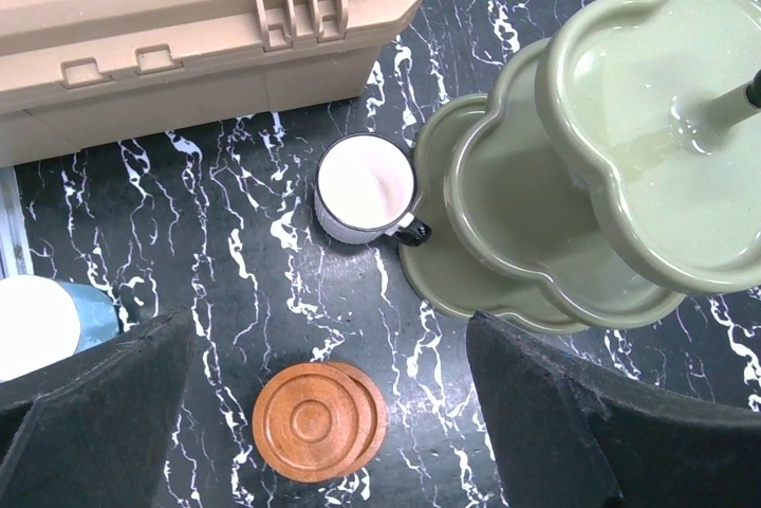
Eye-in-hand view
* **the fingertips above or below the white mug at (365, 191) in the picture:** below
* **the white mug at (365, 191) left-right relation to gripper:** right
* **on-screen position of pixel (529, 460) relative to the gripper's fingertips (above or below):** below
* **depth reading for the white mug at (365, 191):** 0.397 metres
